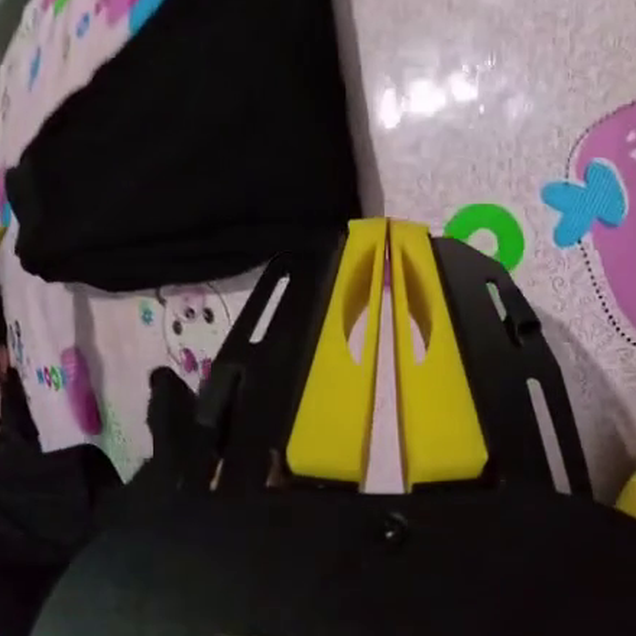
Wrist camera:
Judging from the image, how far is the point at (x=252, y=38) from the point at (x=101, y=136) in centimeters? Roughly is fine. Leave out the unit.
Answer:
23
What's the distance to the point at (x=101, y=136) from the camera position in centimeters? Roughly is fine. Leave out the unit.
Answer:
39
Say whether the point at (x=577, y=347) is located less than 10 centimetres from the camera that shot this. Yes or no?
Answer:
No
distance from camera to the point at (x=171, y=310) in centimeters? Roughly is fine. Leave out the unit.
Answer:
41
